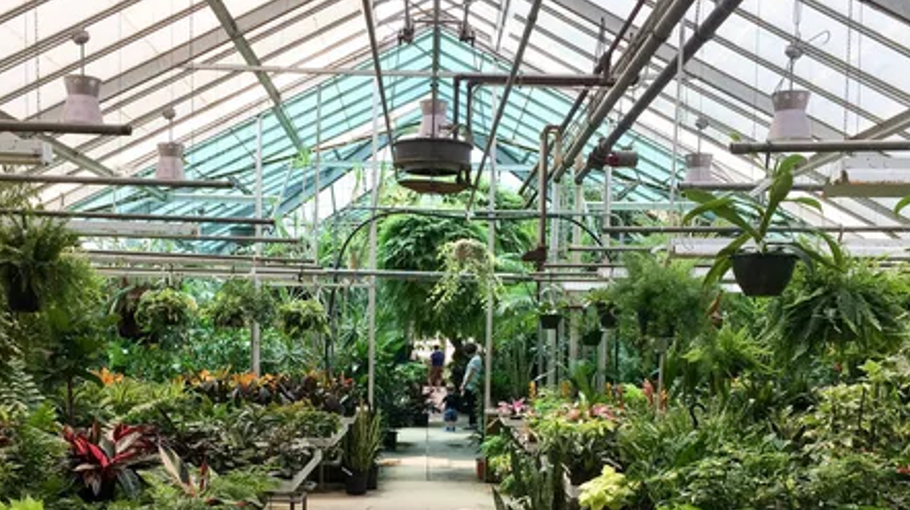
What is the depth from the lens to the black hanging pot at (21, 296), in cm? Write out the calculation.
Opposite edges: (19, 277), (19, 314)
True span across the view ≈ 17.6 cm
Span in the image = 314 - 277 = 37 px
Focal length ≈ 980 px
Depth = focal length · true span / span in the image = 980 · 17.6 / 37 = 466.2 cm
